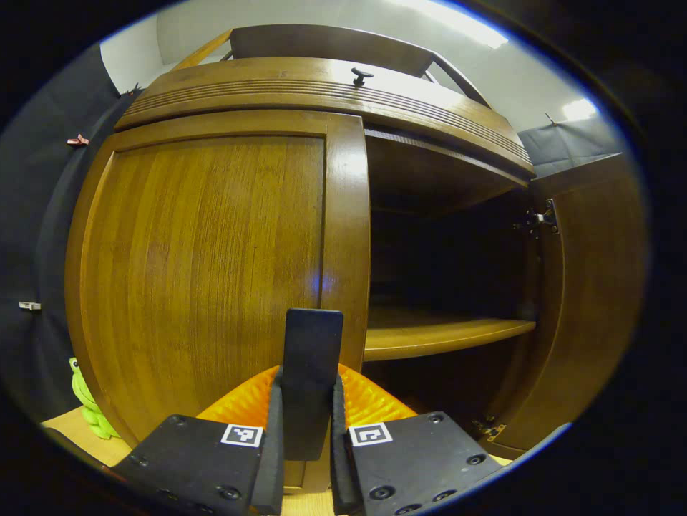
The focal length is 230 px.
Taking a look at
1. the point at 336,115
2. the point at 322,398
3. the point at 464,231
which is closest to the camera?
the point at 322,398

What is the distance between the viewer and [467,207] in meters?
0.383

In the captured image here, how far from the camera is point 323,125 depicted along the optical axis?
160 mm

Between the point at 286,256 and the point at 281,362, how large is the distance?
0.282 ft

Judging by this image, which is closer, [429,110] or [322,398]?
[322,398]

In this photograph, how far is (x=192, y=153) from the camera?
13.7 cm

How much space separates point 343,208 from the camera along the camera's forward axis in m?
0.157

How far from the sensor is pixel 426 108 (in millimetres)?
193

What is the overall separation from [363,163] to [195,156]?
0.135m

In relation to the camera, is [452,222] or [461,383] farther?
[452,222]

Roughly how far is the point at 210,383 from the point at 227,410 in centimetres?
7.6

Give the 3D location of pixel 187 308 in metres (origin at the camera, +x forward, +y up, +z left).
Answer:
(0.129, -0.041, 0.108)

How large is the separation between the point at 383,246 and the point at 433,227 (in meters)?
0.137

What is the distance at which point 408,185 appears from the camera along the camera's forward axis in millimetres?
322

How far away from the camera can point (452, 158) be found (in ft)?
0.698

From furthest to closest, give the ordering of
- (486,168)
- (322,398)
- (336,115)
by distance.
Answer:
(486,168) > (336,115) > (322,398)

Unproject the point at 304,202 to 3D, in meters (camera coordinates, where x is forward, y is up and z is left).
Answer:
(0.154, 0.044, 0.026)

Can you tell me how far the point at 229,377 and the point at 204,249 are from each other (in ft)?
0.355

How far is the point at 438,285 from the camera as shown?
1.621 feet

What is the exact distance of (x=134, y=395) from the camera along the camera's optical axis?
0.332ft

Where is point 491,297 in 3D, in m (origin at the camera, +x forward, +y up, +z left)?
(0.320, -0.071, -0.251)

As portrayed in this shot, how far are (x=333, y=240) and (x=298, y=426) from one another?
14.1cm

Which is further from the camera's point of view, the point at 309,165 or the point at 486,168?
the point at 486,168
